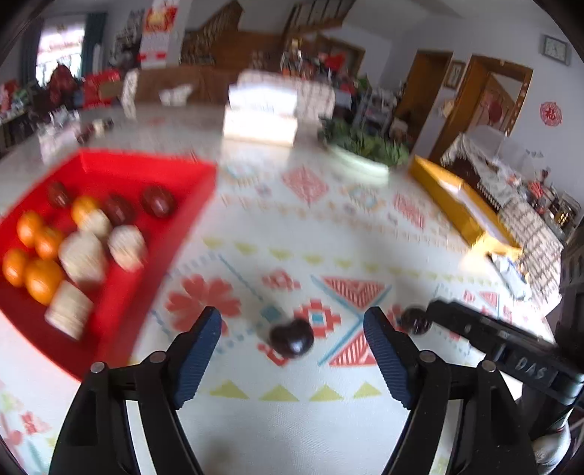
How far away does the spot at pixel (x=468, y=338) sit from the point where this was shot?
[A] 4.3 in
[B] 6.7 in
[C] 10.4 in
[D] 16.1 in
A
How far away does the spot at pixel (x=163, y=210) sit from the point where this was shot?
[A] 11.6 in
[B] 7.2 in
B
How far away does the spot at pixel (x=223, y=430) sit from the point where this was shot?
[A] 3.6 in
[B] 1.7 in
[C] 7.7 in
A
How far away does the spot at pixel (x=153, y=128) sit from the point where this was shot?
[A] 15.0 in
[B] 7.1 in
A
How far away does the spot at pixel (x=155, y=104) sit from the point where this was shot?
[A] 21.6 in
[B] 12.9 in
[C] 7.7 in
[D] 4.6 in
A
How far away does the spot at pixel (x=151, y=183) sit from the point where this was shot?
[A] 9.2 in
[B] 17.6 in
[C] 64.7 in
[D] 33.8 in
A
